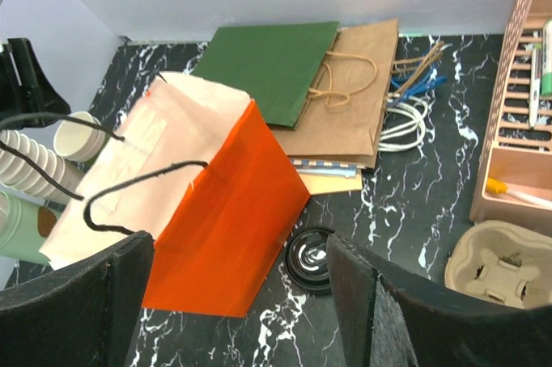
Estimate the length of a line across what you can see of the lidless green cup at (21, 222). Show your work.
Real size: about 10.2 cm
Edges: (13, 258), (27, 201)
Apparent size = sqrt((27 - 13)^2 + (258 - 201)^2) = 59 px
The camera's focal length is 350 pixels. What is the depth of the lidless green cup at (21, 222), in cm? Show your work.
Distance from the camera = focal length * real size / apparent size = 350 * 10.2 / 59 = 60.5 cm
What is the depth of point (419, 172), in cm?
49.4
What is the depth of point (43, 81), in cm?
42.8
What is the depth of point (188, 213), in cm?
30.0
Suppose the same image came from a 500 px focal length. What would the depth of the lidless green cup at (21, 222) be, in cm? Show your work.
Distance from the camera = focal length * real size / apparent size = 500 * 10.2 / 59 = 86.4 cm
